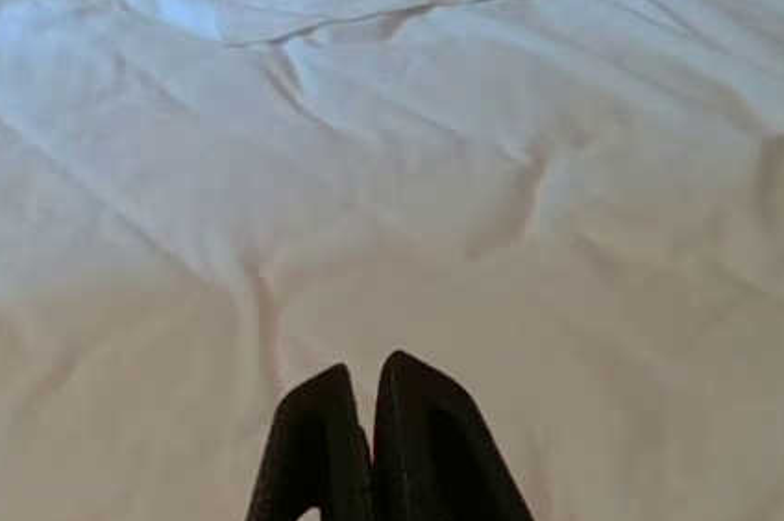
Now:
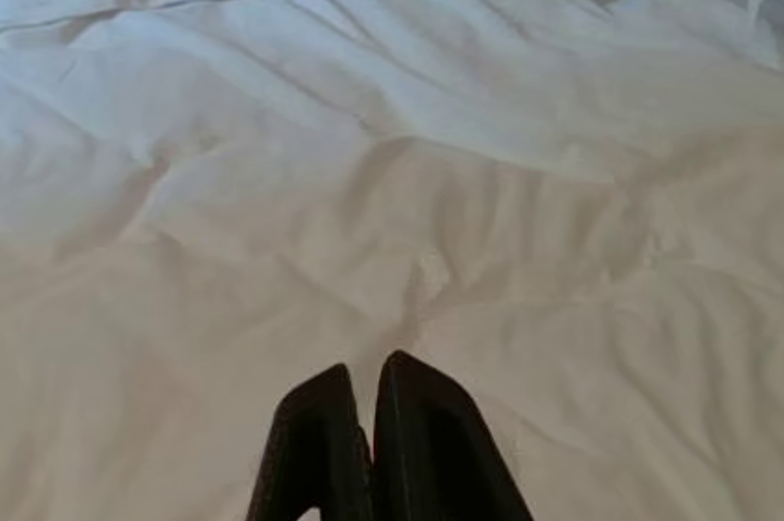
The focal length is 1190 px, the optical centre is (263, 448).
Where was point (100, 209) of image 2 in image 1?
[501, 208]
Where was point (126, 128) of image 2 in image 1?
[489, 125]
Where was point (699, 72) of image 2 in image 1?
out of view
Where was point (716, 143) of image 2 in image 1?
out of view
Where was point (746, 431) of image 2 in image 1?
out of view
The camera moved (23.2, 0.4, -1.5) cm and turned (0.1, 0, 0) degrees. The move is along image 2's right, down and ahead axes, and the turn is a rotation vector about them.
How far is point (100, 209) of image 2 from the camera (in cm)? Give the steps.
Same point in image 1: (501, 208)
Lens distortion: small
With the camera's turn undone = (501, 208) rotated by (-0.1, 0, 0) degrees = (501, 210)
Shift in x = 501 - 100 = 401 px
Pixels from centre = 501 - 263 = 238 px
Depth = (focal length * move right - pixels from centre * move ahead) / shift = (1190 * 23.2 - 238 * (-1.5)) / 401 = (27608 - (-357)) / 401 = 27965 / 401 = 69.7 cm
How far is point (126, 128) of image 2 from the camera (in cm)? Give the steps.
Same point in image 1: (489, 125)
Lens distortion: small
With the camera's turn undone = (489, 125) rotated by (-0.1, 0, 0) degrees = (489, 127)
Shift in x = 489 - 126 = 363 px
Pixels from centre = 489 - 263 = 226 px
Depth = (focal length * move right - pixels from centre * move ahead) / shift = (1190 * 23.2 - 226 * (-1.5)) / 363 = (27608 - (-339)) / 363 = 27947 / 363 = 77.0 cm
